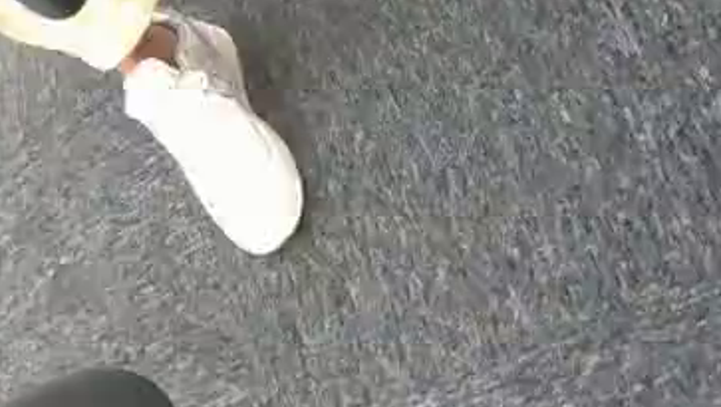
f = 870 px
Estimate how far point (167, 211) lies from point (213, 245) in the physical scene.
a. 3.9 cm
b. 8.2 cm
b.

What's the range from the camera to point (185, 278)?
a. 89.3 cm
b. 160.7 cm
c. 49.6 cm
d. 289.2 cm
a.

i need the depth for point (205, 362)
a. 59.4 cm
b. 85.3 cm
b.

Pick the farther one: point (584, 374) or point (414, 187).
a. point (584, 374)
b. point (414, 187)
b.

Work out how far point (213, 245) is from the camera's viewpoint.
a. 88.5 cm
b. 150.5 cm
a.

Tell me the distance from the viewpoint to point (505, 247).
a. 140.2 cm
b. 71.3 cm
b.

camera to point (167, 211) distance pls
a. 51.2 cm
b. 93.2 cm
b.

